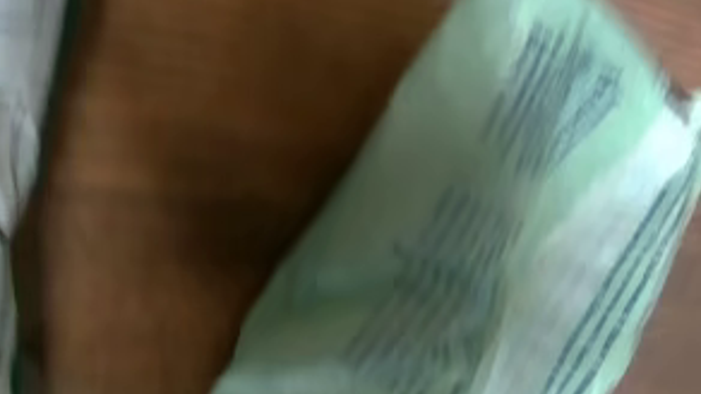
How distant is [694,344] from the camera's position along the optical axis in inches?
8.96

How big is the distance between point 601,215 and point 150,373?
0.273 feet

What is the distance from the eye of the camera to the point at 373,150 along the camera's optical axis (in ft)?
0.437

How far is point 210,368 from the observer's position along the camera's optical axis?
14.5 centimetres

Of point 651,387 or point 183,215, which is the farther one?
point 651,387

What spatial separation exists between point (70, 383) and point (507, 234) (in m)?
0.078

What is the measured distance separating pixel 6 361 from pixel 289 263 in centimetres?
5.4

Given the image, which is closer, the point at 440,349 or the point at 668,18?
the point at 440,349

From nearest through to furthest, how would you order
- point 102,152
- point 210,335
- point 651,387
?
point 102,152 < point 210,335 < point 651,387

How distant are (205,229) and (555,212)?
0.192ft

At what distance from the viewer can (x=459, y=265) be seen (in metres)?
0.128

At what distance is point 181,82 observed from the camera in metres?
0.126

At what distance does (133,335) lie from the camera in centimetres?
13.4

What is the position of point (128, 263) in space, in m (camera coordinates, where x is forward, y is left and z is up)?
(0.130, 0.038, -0.011)

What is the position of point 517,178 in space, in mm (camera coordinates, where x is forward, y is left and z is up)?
(127, -26, 3)

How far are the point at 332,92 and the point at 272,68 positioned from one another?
1.3 centimetres

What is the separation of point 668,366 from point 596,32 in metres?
0.129

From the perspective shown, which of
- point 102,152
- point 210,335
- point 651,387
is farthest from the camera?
point 651,387

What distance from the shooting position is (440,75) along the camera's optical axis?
0.411ft

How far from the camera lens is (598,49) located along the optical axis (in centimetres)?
13.0

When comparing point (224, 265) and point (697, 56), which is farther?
point (697, 56)

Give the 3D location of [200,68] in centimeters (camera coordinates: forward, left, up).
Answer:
(12.7, 2.5, 2.1)

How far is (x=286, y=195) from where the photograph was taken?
14.3 centimetres
